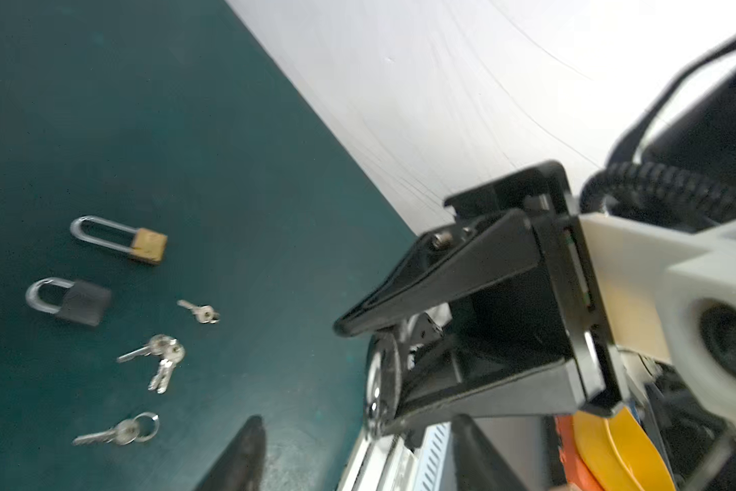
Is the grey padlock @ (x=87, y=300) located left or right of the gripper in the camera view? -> left
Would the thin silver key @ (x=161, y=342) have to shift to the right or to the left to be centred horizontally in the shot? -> right
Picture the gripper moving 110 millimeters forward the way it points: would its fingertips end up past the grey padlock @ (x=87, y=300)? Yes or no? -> no
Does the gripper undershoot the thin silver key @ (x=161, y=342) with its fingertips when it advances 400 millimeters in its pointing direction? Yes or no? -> no
